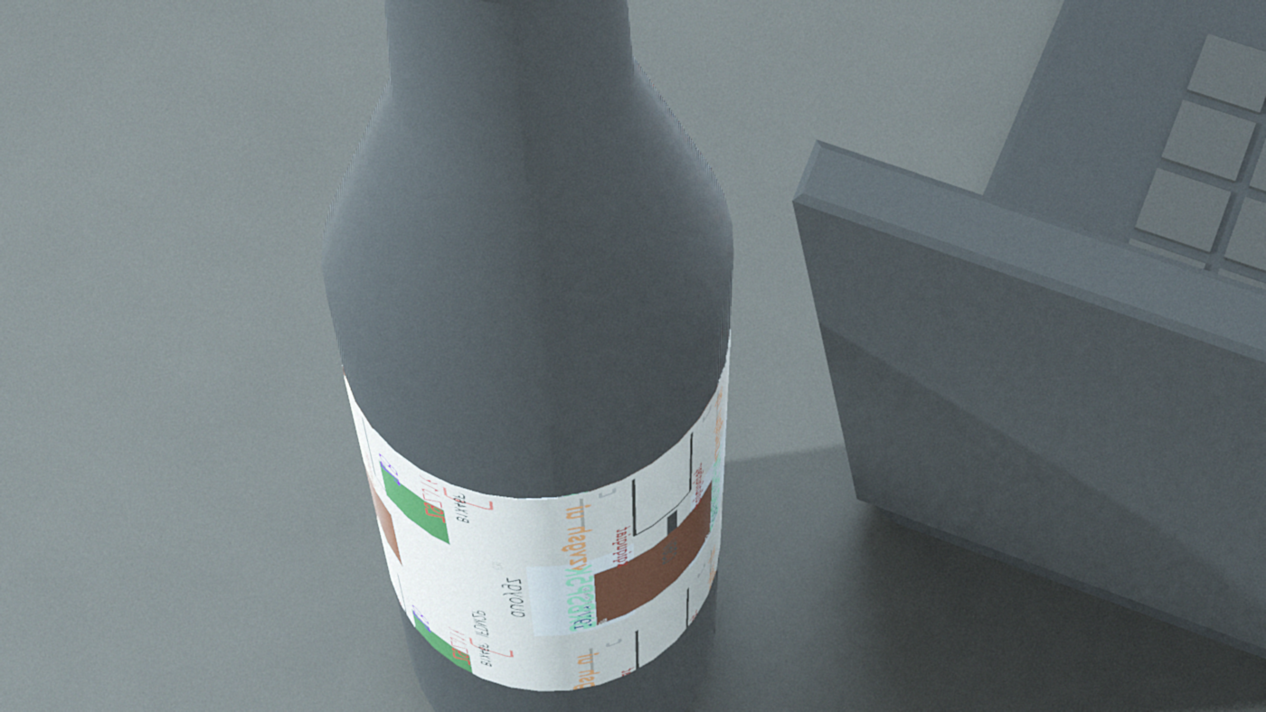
i need the depth for point column 167, row 219
Answer in cm. Round it. Answer: 52 centimeters
How much distance separates the camera from point column 555, row 420? Answer in cm. Round it. Answer: 34 centimeters
Could you work out the distance between point column 540, row 548 and point column 665, row 477? Answer in cm. Round it. Answer: 2 centimeters
Point column 710, row 648 is how far from the camera? Answer in cm. Round it. Answer: 46 centimeters
Point column 555, row 420 is how far from point column 203, row 384? Answer in cm. Round it. Answer: 18 centimeters
how far apart point column 710, row 648 and point column 559, row 271
Answer in cm. Round it. Answer: 16 centimeters
Range to point column 665, row 477? Answer in cm. Round it. Answer: 37 centimeters
Say the depth of point column 559, row 271. Answer in cm. Round it. Answer: 32 centimeters
